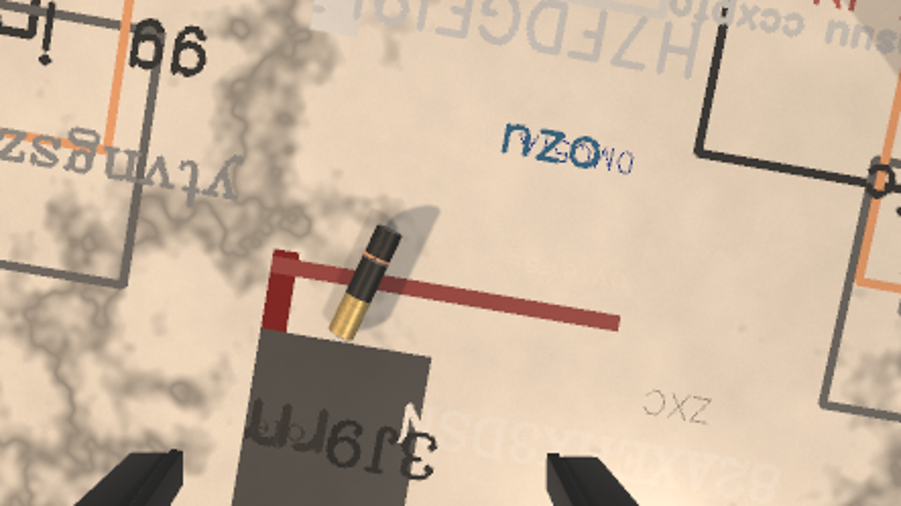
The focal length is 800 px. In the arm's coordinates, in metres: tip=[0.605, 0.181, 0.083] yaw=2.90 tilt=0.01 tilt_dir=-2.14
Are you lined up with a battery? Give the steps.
Battery: at (365, 283)
Where the gripper would land: (379, 289)
Error right in the image ≈ -0.006 m
Error up in the image ≈ 0.005 m
Image right, in the arm's axes = (cos(yaw), sin(yaw)) = (cos(2.90), sin(2.90)) = (-0.971, 0.239)
Image up, in the arm's axes = (-sin(yaw), cos(yaw)) = (-0.239, -0.971)
Move = error right × image right + error up × image up = -0.006 × (-0.971, 0.239) + 0.005 × (-0.239, -0.971) = (0.005, -0.006) m
Target = tip + move = (0.605, 0.181) + (0.005, -0.006) = (0.610, 0.175) m
Length of the move = √(0.005² + (-0.006)²) = 0.008 m
Lined up (within 0.02 m)? 0.008 < 0.02, so yes
